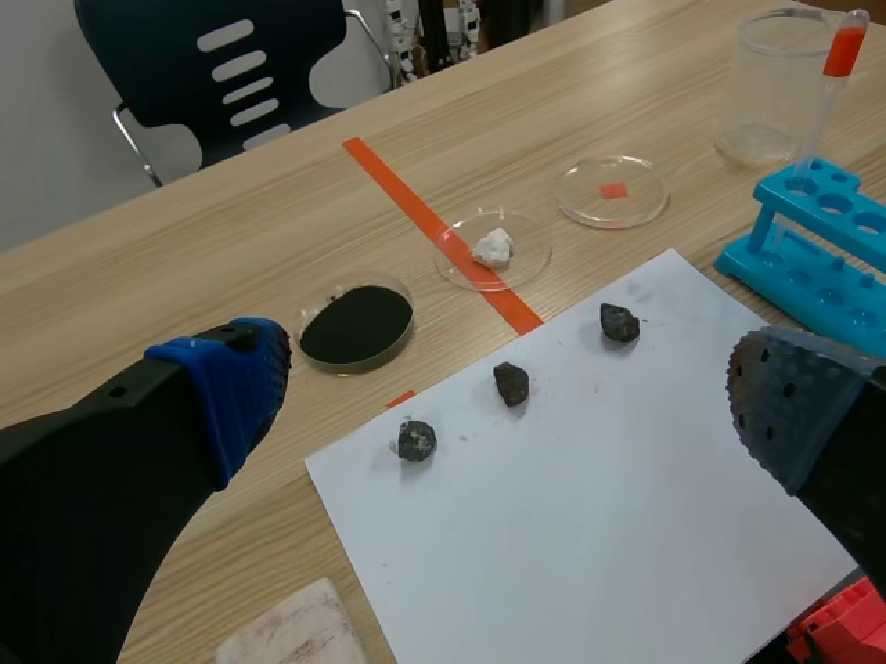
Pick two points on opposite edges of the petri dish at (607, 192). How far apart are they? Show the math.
Actual span ≈ 9.3 cm
Opposite edges: (555, 191), (669, 191)
Span in pixels = 669 − 555 = 114 px
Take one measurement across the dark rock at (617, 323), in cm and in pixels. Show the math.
Actual span ≈ 2.5 cm
Opposite edges: (601, 323), (638, 323)
Span in pixels = 638 − 601 = 37 px
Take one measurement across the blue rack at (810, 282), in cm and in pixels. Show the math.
Actual span ≈ 7.8 cm
Opposite edges: (795, 318), (861, 196)
Span in pixels = √((861 − 795)² + (318 − 196)²) = 139 px
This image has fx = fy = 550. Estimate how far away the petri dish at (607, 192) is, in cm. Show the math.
Depth = focal length × actual span ÷ span in pixels = 550 × 9.3 ÷ 114 = 44.9 cm
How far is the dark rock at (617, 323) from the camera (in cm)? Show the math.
Depth = focal length × actual span ÷ span in pixels = 550 × 2.5 ÷ 37 = 37.2 cm
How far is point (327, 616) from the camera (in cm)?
26.0
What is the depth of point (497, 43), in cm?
125.2
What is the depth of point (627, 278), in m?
0.393
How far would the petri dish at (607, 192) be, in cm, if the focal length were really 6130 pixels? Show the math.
Depth = focal length × actual span ÷ span in pixels = 6130 × 9.3 ÷ 114 = 500.1 cm
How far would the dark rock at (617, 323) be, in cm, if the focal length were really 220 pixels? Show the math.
Depth = focal length × actual span ÷ span in pixels = 220 × 2.5 ÷ 37 = 14.9 cm
